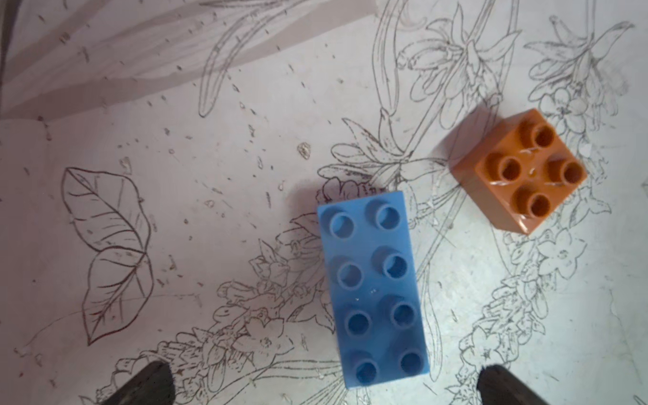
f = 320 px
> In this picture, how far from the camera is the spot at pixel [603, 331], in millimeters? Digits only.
140
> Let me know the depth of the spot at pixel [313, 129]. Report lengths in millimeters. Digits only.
132
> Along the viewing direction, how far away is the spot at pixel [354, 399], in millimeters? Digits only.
136
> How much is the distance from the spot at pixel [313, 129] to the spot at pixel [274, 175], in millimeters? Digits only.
24
